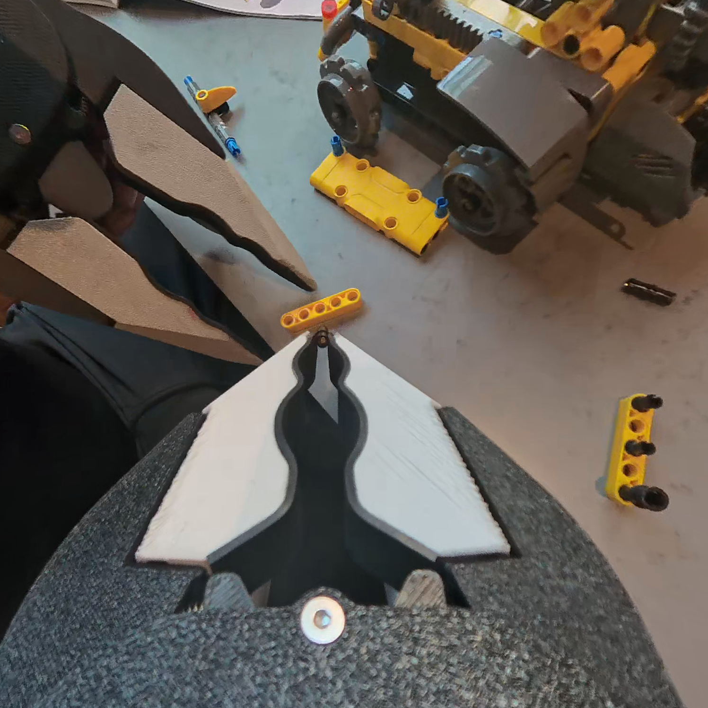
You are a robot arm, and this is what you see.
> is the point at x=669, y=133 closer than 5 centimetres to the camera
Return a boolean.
False
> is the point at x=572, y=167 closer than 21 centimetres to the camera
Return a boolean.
True
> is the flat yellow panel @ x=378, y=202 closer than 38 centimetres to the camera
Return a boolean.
True
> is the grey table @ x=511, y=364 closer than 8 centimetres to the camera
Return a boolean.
False
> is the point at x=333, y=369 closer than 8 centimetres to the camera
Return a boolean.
False
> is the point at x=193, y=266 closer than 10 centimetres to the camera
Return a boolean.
False
